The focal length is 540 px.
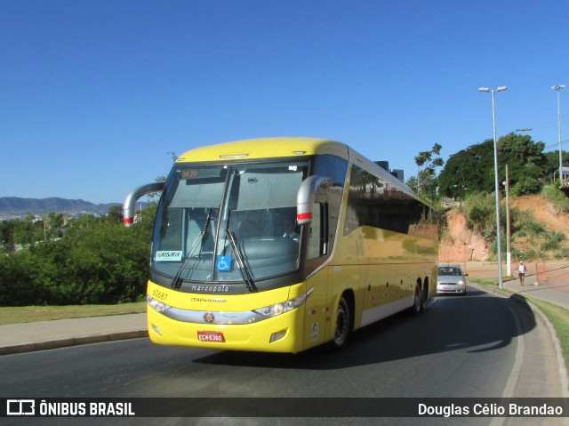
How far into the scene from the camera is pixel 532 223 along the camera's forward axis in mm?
64500

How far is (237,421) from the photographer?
5551 mm

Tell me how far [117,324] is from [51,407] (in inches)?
281

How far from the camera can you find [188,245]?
784cm

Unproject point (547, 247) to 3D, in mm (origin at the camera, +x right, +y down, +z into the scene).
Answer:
(30332, 4003, 62219)

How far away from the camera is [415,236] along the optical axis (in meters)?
16.2

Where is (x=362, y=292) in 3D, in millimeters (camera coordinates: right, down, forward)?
(1475, 1500, 10219)

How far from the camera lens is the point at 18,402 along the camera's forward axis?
248 inches

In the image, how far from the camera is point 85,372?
8.00 metres

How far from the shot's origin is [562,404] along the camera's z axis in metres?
6.38

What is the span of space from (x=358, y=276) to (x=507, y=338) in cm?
430

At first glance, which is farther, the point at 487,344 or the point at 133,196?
the point at 487,344

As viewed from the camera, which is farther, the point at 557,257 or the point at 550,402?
the point at 557,257

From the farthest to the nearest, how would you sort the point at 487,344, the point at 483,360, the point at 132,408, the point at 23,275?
the point at 23,275, the point at 487,344, the point at 483,360, the point at 132,408

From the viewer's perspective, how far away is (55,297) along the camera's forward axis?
78.6ft

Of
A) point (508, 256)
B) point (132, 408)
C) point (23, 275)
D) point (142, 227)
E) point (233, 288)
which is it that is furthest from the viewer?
point (508, 256)

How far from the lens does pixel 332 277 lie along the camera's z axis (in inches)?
334

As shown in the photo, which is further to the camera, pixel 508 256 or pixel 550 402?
pixel 508 256

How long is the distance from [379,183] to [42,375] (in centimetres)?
770

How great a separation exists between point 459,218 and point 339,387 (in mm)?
67126

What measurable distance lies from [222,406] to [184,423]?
2.13ft

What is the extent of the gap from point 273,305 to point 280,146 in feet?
8.43

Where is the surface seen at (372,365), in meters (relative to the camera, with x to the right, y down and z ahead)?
(1.38, 2.39, 8.48)
